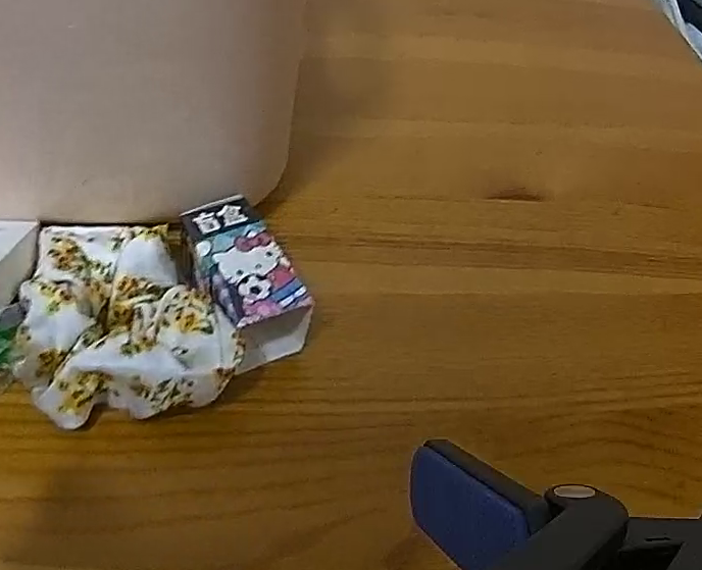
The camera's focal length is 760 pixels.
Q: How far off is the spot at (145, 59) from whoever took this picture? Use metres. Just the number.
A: 0.201
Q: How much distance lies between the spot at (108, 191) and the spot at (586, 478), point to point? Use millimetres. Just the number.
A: 178
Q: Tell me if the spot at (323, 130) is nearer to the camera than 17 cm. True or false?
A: False.
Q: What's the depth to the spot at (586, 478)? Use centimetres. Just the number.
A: 22.0
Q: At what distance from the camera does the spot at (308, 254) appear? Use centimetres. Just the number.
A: 26.7
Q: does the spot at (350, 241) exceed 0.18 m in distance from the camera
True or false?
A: True.
